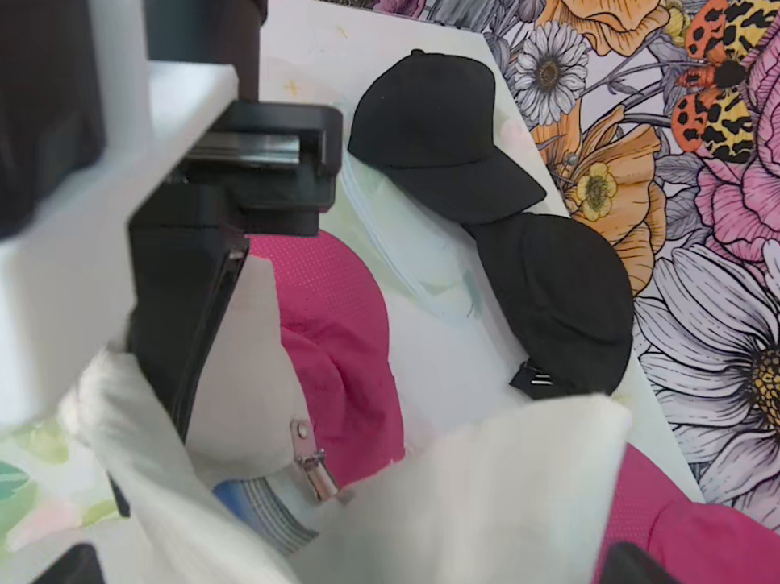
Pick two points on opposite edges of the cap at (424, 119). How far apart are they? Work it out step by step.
Actual span ≈ 17.5 cm
Edges: (399, 61), (469, 223)
Span in pixels = sqrt((469 - 399)^2 + (223 - 61)^2) = 176 px
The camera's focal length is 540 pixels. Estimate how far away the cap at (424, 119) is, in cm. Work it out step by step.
Depth = focal length * actual span / span in pixels = 540 * 17.5 / 176 = 53.7 cm
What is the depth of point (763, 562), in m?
0.443
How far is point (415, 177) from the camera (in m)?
0.553
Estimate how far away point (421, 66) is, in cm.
56.5
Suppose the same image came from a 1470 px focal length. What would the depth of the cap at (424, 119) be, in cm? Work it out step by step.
Depth = focal length * actual span / span in pixels = 1470 * 17.5 / 176 = 146.2 cm
